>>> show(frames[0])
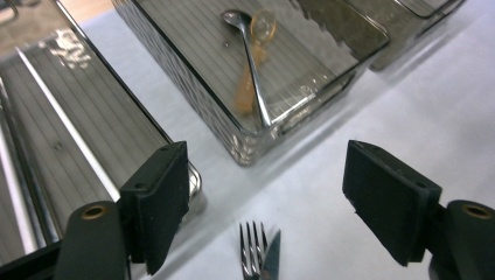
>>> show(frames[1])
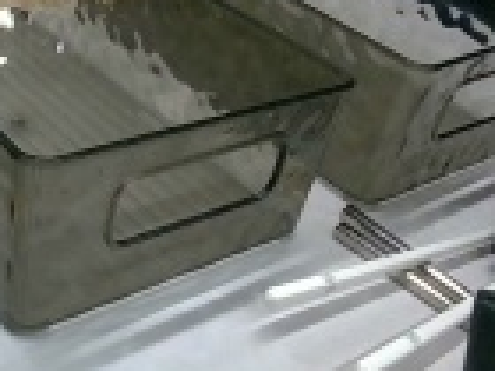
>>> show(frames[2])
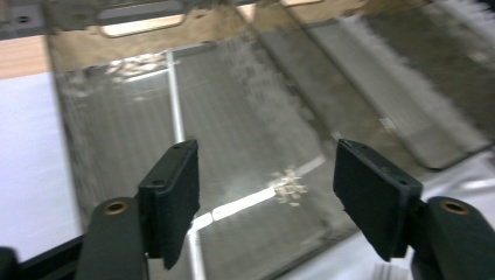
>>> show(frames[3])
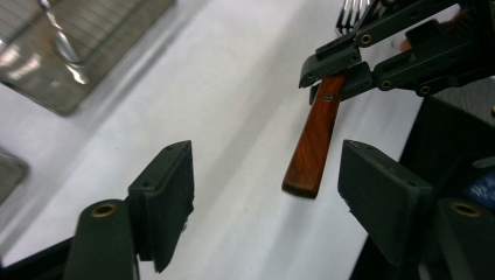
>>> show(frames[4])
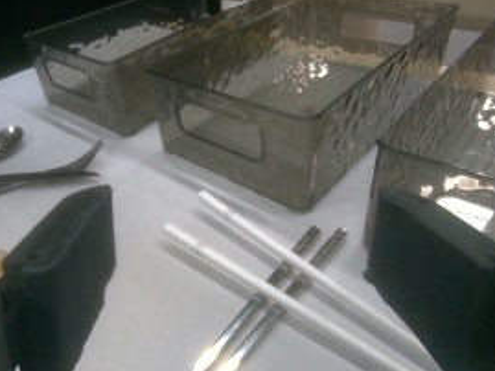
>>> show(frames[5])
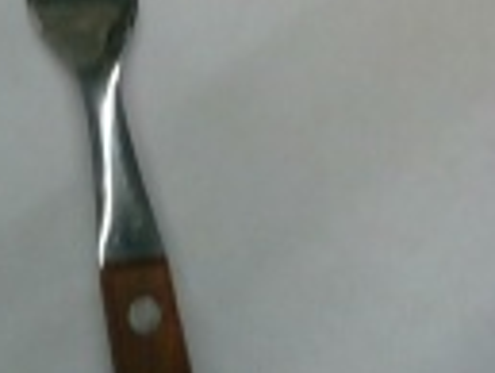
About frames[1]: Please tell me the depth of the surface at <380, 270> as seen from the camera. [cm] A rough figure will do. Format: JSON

{"value_cm": 34}

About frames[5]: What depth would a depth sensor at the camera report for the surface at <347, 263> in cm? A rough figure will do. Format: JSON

{"value_cm": 17}

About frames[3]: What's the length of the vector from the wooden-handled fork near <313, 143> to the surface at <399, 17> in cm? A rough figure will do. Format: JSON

{"value_cm": 8}

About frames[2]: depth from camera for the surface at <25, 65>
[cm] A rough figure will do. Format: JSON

{"value_cm": 27}

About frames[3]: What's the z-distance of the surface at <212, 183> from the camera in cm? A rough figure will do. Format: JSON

{"value_cm": 19}

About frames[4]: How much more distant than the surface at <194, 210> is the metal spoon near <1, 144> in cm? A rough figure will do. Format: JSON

{"value_cm": 7}

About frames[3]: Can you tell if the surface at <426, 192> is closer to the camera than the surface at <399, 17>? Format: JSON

{"value": true}

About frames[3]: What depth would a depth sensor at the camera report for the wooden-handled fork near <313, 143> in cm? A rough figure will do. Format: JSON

{"value_cm": 13}

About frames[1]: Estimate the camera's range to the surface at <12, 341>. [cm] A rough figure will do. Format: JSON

{"value_cm": 26}

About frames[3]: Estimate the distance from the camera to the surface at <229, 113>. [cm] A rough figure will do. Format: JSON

{"value_cm": 21}

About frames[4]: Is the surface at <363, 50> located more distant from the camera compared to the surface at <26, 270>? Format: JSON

{"value": true}

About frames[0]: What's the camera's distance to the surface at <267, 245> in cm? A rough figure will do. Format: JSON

{"value_cm": 21}

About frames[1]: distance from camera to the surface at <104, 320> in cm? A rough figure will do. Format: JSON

{"value_cm": 28}

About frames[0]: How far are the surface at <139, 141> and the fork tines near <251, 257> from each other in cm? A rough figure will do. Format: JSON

{"value_cm": 14}

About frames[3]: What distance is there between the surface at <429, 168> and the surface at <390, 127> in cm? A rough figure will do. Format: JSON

{"value_cm": 5}

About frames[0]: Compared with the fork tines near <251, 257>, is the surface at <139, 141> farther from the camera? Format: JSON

{"value": true}

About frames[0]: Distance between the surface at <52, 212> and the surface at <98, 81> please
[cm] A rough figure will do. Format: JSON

{"value_cm": 13}

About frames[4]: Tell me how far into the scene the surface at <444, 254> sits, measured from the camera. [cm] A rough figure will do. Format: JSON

{"value_cm": 8}

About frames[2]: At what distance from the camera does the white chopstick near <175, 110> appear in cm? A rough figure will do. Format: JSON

{"value_cm": 25}

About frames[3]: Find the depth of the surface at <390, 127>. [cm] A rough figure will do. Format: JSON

{"value_cm": 22}

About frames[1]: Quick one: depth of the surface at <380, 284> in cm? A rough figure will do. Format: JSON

{"value_cm": 35}

